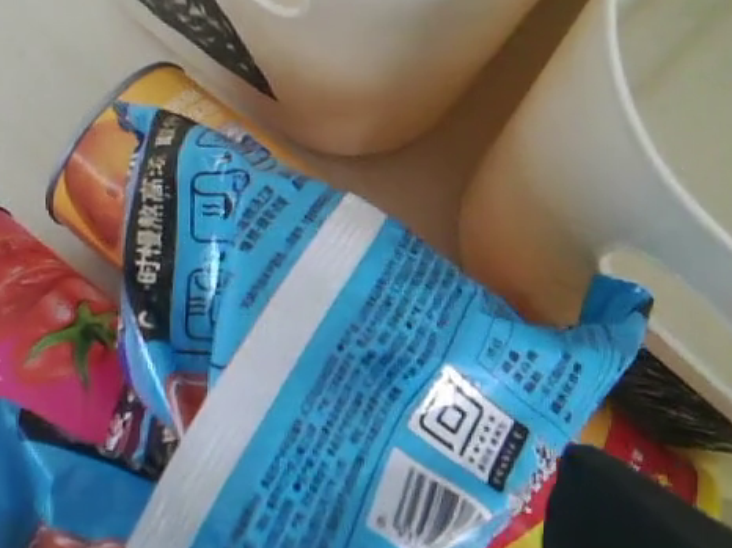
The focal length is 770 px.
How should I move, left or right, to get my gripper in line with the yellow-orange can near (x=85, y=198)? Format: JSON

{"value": "left"}

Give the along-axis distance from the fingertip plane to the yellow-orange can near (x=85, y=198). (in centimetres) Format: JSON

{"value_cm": 11.9}

